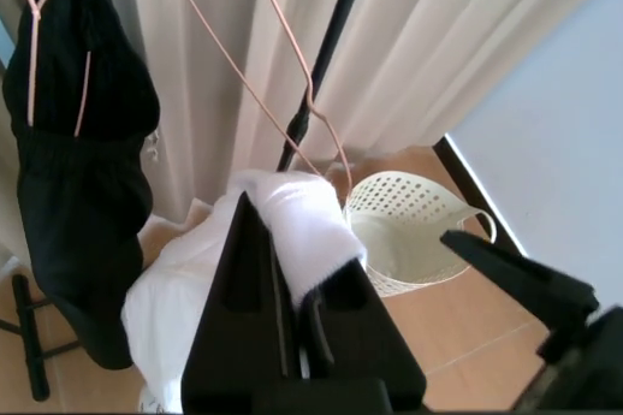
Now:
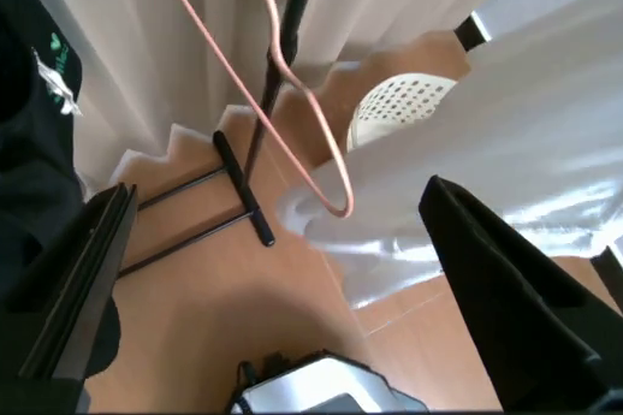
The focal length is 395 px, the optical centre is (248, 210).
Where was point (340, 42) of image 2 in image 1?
[341, 140]
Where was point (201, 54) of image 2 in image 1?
[233, 136]
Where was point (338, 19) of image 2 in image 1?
[338, 125]
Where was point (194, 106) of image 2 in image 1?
[216, 180]
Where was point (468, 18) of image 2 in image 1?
[442, 139]
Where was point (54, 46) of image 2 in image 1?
hidden
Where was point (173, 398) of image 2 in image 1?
out of view
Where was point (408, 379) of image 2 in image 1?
out of view
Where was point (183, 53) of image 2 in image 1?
[219, 134]
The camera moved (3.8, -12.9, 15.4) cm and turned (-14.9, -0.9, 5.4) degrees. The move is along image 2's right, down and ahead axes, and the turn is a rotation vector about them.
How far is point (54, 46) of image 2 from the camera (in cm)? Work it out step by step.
Match in image 1: hidden, so can't triangulate
Depth by eye ≈ 53.3 cm
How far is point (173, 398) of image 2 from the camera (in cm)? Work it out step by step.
Match in image 1: out of view, so can't triangulate
Depth by eye ≈ 111.6 cm
